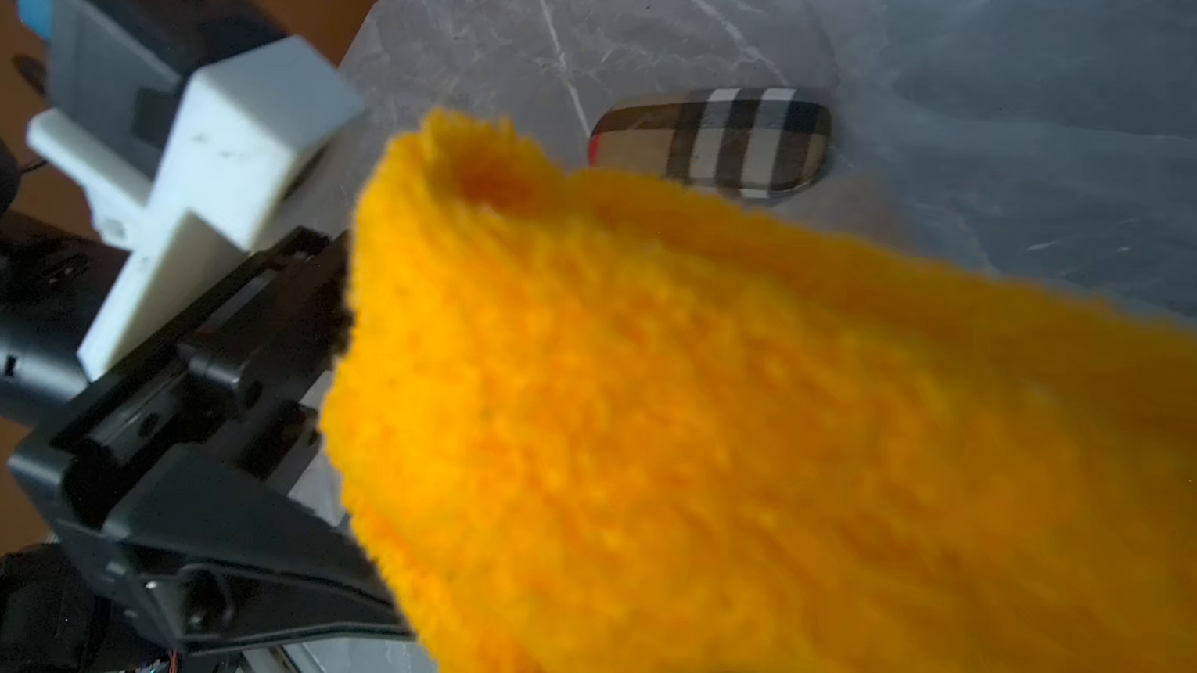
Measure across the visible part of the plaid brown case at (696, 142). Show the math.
Physical span ≈ 15.6 cm
Opposite edges: (590, 142), (828, 142)
Span in the image = 828 - 590 = 238 px
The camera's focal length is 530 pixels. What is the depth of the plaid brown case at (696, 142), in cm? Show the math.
Distance from the camera = focal length · physical span / span in the image = 530 · 15.6 / 238 = 34.7 cm
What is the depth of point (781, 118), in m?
0.310
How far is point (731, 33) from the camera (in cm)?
40.0
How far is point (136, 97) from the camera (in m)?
0.099
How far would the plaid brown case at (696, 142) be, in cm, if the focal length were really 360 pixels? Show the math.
Distance from the camera = focal length · physical span / span in the image = 360 · 15.6 / 238 = 23.6 cm
